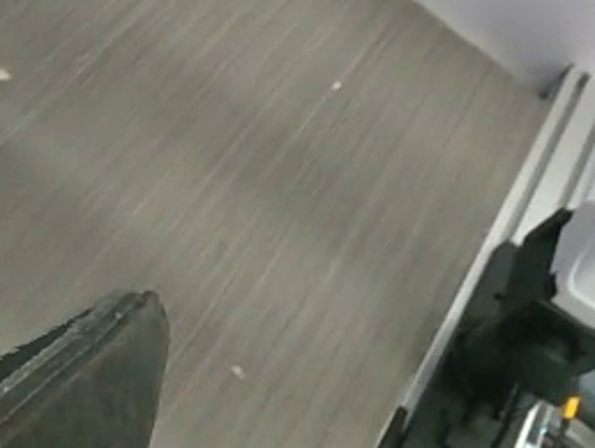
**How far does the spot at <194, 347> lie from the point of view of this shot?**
about 21.4 in

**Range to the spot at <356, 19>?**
about 27.6 in

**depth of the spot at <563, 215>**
about 19.7 in

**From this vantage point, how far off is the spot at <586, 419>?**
about 24.4 in

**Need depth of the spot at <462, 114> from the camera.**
about 27.6 in

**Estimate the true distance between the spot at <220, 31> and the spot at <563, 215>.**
about 11.1 in

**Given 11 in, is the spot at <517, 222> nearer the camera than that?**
no

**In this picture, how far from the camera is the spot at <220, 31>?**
about 25.5 in

